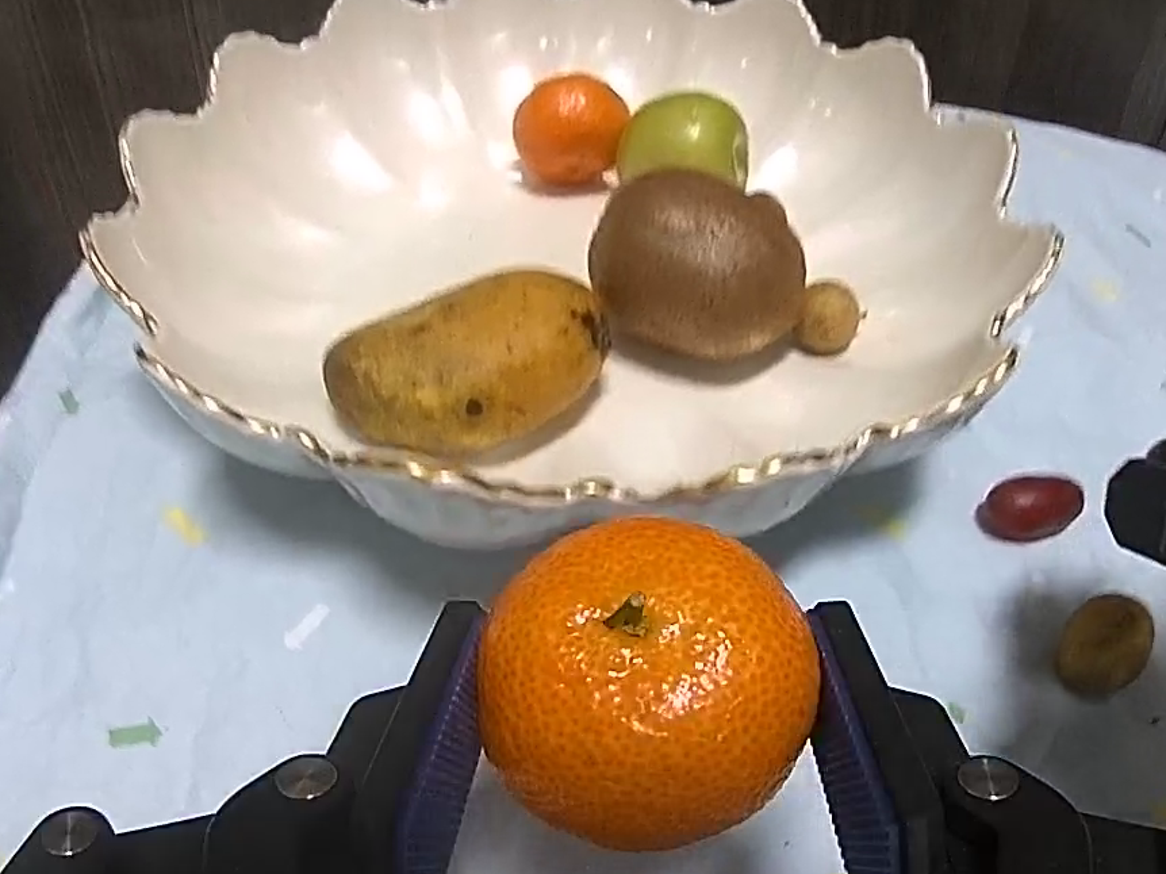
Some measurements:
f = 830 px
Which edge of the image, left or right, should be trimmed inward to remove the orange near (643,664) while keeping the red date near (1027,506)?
left
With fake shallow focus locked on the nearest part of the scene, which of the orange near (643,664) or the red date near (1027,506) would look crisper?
the orange
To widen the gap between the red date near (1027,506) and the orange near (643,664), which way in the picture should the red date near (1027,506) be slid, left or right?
right
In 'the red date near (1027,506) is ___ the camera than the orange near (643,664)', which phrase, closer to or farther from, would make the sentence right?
farther from
